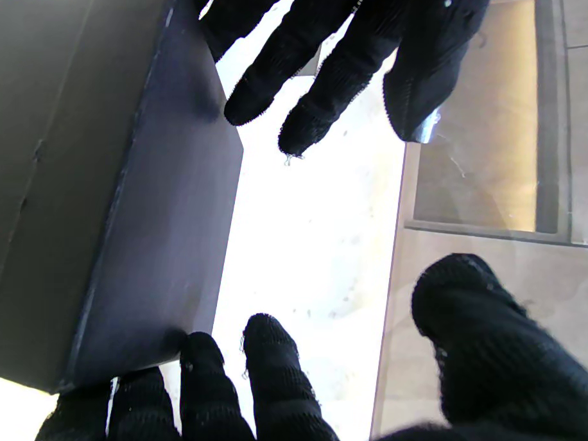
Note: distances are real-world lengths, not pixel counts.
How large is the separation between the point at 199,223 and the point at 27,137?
6.8cm

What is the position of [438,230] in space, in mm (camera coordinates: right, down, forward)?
(156, 11, 420)

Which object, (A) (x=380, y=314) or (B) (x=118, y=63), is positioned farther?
(A) (x=380, y=314)

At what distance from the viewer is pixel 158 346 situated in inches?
4.51

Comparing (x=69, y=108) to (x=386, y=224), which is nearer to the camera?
(x=69, y=108)

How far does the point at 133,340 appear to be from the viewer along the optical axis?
0.096m

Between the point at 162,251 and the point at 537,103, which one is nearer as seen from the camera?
the point at 162,251

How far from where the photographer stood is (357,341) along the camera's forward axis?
405 millimetres

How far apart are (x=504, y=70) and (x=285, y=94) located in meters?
0.266

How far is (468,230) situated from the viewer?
0.415 m

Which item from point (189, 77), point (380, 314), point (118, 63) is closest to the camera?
point (118, 63)

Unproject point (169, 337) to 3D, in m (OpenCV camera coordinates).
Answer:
(-0.046, 0.043, 0.123)

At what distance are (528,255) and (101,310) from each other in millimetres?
423

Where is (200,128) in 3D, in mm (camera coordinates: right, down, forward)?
(-36, -35, 131)

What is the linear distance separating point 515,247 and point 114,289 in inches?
16.36

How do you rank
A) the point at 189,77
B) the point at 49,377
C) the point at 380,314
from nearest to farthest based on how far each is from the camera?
the point at 49,377
the point at 189,77
the point at 380,314

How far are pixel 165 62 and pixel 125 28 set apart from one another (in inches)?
0.57

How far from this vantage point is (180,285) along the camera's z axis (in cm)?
12.7

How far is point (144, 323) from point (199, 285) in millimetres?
50

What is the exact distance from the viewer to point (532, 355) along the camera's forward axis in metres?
0.064

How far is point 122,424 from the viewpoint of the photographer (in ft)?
0.263

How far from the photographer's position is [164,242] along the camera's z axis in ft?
0.356

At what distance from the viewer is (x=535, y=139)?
0.428 m
